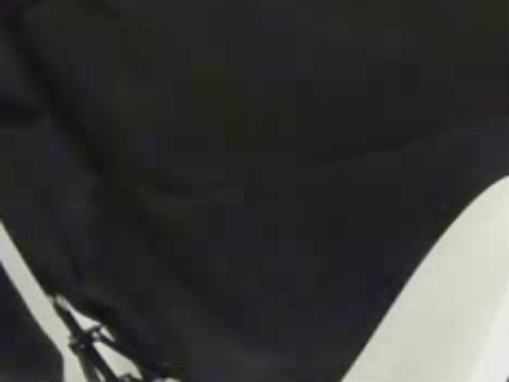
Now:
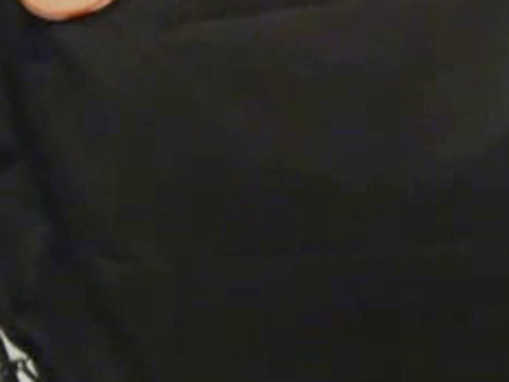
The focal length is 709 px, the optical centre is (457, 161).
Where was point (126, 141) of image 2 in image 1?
[173, 64]
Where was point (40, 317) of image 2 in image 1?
[105, 278]
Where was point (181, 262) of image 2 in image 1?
[262, 184]
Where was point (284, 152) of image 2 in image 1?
[360, 43]
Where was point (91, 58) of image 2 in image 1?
out of view
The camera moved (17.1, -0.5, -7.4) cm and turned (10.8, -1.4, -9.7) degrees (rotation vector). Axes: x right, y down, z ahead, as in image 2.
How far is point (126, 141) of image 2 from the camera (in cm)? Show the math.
Match in image 1: (173, 64)
Lens distortion: too large to triangulate
Depth by eye ≈ 108.6 cm
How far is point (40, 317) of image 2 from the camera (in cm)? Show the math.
Match in image 1: (105, 278)
Lens distortion: too large to triangulate
Depth by eye ≈ 125.4 cm
